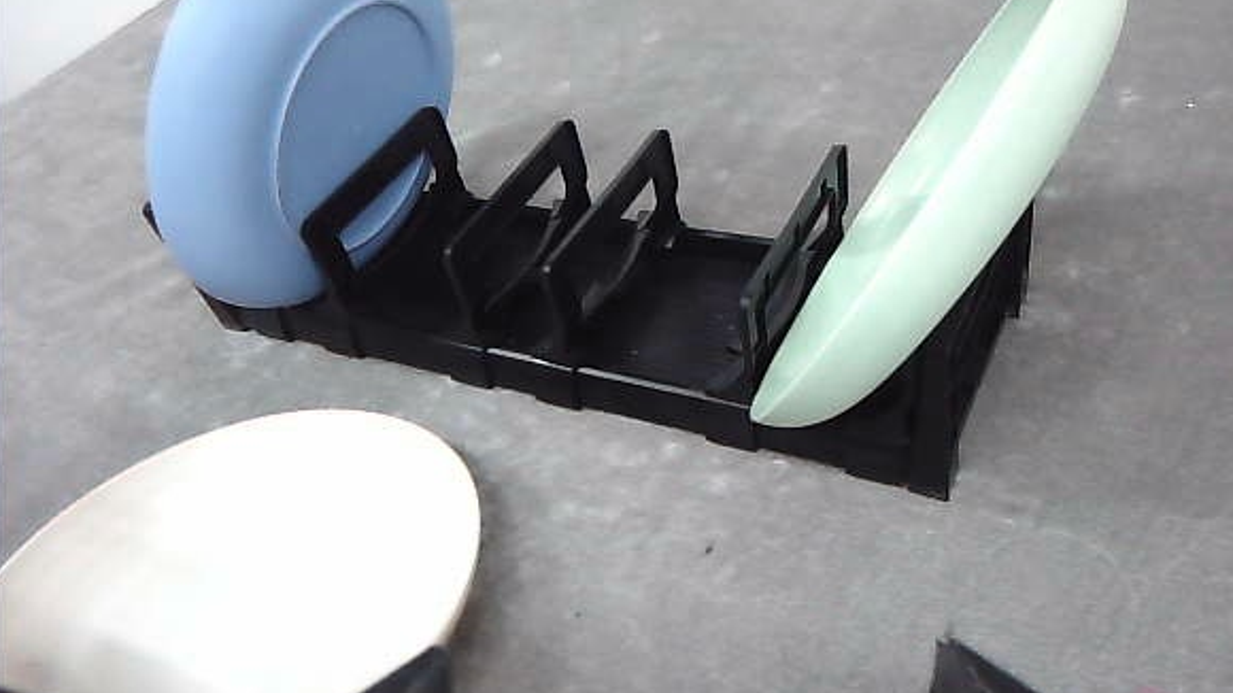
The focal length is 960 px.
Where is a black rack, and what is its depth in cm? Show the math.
Pixel: (579, 305)
Edges: (589, 407), (654, 132)
Size in the image = √((654 - 589)² + (407 - 132)²) = 283 px
Real size ≈ 12.5 cm
Depth = focal length × real size / size in the image = 960 × 12.5 / 283 = 42.4 cm
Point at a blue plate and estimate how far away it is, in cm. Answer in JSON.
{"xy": [305, 45], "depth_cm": 39.0}
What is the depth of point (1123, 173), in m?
0.47
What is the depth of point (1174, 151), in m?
0.47
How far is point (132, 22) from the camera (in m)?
0.85
